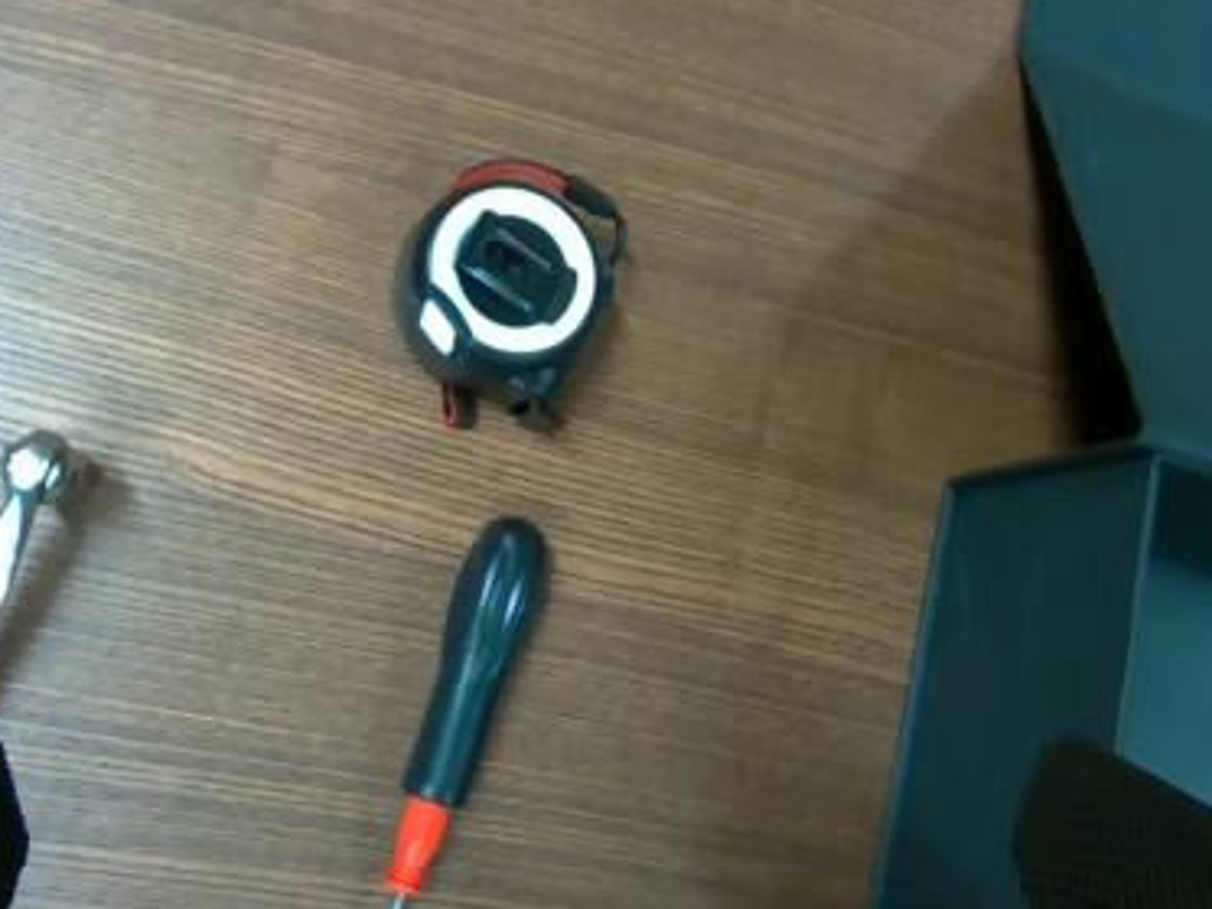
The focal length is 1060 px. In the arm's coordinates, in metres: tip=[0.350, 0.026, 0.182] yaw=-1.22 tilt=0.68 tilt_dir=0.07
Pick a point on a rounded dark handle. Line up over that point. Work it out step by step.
Rounded dark handle: pixel (500, 591)
Spot straight below the gripper: (357, 675)
Offset right in the image: about 0.035 m
Offset up in the image: about 0.023 m
Image right, in the arm's axes = (cos(yaw), sin(yaw)) = (cos(-1.22), sin(-1.22)) = (0.344, -0.939)
Image up, in the arm's axes = (-sin(yaw), cos(yaw)) = (0.939, 0.344)
Move = offset right * image right + offset up * image up = 0.035 * (0.344, -0.939) + 0.023 * (0.939, 0.344) = (0.034, -0.025) m
Goal = tip + move = (0.350, 0.026) + (0.034, -0.025) = (0.384, 0.001) m
Length of the move = sqrt(0.034^2 + (-0.025)^2) = 0.042 m
Lined up to begin with (within 0.02 m)? 0.042 >= 0.02, so no
